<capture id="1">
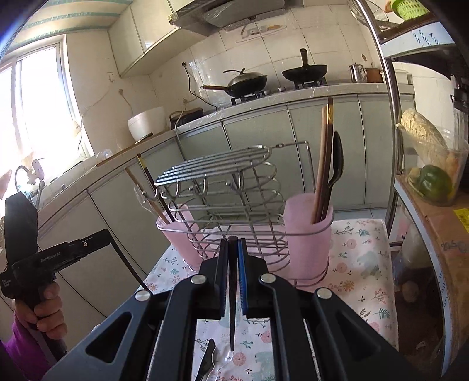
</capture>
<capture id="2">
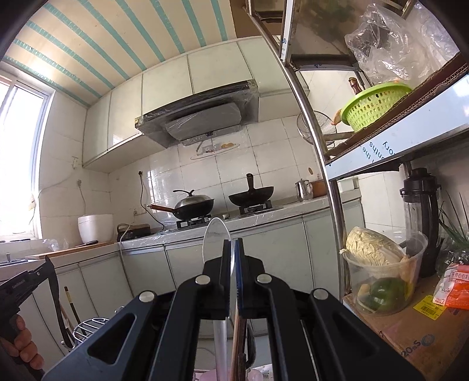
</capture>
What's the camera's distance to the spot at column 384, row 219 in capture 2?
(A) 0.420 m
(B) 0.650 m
(B)
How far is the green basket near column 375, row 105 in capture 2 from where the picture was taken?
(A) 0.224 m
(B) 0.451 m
(A)
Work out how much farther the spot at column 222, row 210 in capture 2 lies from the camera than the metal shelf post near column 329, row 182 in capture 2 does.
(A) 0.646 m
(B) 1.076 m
(B)
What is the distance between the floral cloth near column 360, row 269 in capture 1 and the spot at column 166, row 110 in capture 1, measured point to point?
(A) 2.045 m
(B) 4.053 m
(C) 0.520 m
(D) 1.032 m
(A)
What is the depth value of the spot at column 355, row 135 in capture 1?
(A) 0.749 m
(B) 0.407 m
(A)
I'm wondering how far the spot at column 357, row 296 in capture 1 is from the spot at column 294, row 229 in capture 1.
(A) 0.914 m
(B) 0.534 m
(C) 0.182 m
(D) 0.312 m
(C)
